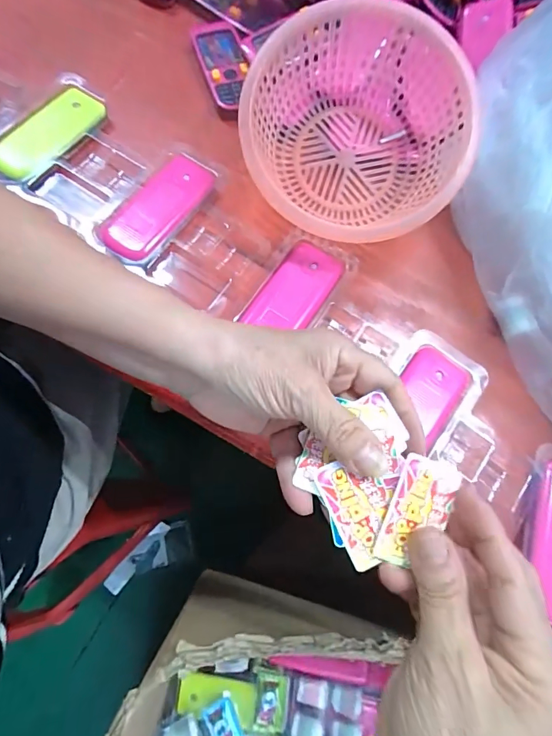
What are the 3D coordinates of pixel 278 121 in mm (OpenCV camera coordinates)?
(3, -210, 344)

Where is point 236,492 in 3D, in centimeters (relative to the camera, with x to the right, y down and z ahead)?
(-8.6, 27.1, 90.4)

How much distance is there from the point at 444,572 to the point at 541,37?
0.384m

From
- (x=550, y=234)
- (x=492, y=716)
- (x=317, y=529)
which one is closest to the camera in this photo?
(x=492, y=716)

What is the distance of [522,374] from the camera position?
31.9cm

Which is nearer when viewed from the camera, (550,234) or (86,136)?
(550,234)

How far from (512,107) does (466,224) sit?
0.288ft

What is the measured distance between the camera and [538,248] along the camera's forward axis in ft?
0.911

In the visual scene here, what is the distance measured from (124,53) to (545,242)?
406 millimetres

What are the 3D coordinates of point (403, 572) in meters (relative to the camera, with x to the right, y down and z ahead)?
(0.061, 0.098, 0.200)

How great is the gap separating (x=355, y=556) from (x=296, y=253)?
0.222 m

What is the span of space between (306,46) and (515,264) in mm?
226

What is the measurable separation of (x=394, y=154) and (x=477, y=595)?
33.0 cm

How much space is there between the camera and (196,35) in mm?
379

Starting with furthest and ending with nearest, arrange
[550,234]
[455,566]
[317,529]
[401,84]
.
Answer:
[317,529]
[401,84]
[550,234]
[455,566]

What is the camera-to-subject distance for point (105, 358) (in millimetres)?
235

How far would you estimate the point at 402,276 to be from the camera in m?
0.325

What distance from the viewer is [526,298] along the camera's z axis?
302 mm

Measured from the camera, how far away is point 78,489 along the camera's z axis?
40.9 cm

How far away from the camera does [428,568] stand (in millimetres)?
189

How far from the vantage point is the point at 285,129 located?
34.4cm

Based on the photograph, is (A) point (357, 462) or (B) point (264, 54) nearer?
(A) point (357, 462)

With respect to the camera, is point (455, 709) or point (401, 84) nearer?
point (455, 709)
